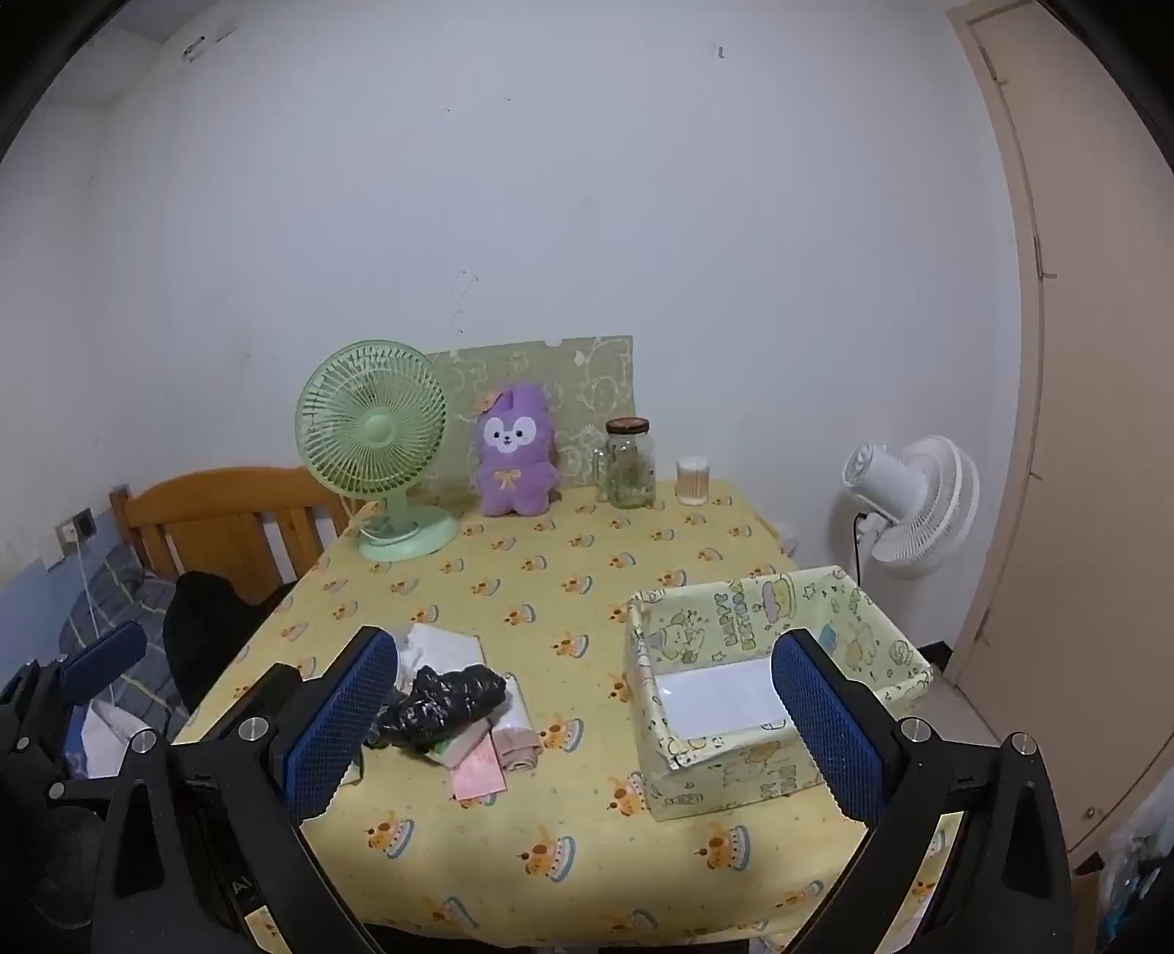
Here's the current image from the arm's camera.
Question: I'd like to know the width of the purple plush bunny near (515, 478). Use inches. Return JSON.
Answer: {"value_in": 4.8}

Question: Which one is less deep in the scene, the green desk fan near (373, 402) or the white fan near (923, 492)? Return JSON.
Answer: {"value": "green desk fan"}

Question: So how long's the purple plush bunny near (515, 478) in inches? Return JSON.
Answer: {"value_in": 8.9}

